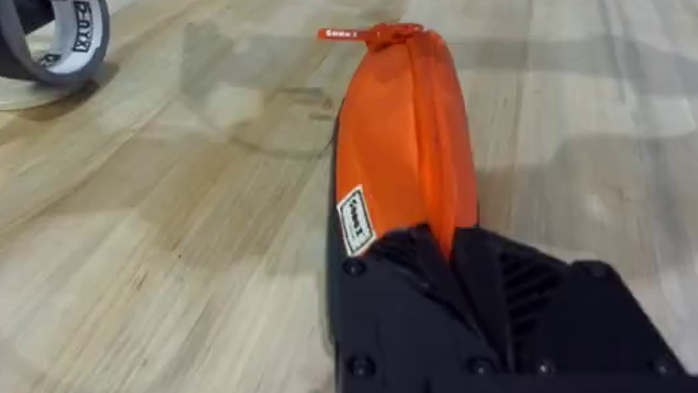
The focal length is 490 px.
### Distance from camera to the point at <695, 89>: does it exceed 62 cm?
No.

